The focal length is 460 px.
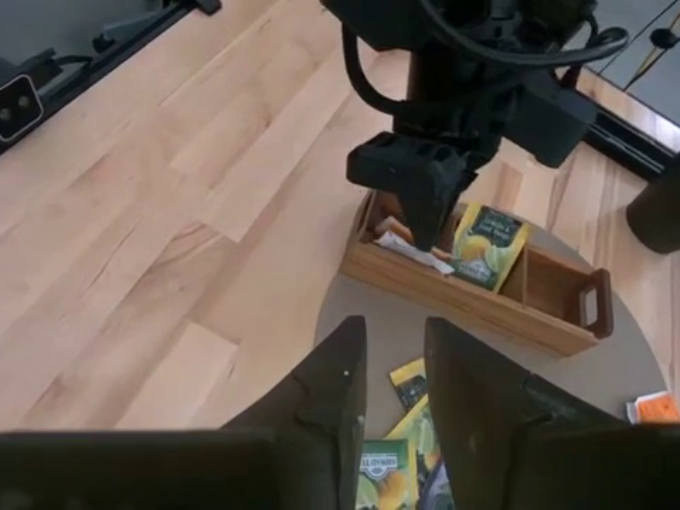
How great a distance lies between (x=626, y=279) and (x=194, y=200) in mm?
486

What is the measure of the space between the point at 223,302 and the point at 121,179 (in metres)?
0.140

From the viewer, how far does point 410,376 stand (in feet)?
1.255

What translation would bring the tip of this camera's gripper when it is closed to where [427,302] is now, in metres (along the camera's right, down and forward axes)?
(0.067, 0.025, 0.317)

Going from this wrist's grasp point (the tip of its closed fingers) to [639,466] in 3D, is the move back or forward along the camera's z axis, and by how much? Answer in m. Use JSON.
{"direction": "back", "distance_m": 0.070}

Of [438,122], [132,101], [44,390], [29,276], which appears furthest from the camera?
[132,101]

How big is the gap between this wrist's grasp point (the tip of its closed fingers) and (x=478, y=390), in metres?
0.036

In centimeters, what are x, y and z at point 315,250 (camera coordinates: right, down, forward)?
(-2.2, -0.4, 41.9)

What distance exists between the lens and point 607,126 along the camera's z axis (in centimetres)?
64.6

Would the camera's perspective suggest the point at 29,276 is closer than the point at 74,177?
Yes

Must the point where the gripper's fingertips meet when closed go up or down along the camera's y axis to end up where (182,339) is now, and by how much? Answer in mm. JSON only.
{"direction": "down", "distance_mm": 44}

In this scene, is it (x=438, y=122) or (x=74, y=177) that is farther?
(x=74, y=177)

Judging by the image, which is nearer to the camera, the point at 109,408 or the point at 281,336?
the point at 109,408

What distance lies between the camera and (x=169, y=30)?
0.496m

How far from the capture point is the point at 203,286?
0.373m

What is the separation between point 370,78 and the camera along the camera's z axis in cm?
55.7

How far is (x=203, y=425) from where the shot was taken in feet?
1.065

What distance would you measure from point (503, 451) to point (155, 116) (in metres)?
0.449

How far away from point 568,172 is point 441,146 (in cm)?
43.3

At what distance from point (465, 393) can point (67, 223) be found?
0.372 metres

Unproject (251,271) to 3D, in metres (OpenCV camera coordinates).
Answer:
(-0.074, 0.014, 0.391)

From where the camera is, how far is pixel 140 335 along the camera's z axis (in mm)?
341

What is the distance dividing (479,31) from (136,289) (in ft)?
0.966

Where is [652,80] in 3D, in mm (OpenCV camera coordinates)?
(1878, -1052, 2674)

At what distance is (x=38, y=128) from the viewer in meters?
0.397

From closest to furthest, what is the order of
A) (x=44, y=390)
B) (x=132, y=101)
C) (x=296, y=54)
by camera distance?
(x=44, y=390) < (x=132, y=101) < (x=296, y=54)

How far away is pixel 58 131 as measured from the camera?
40.1cm
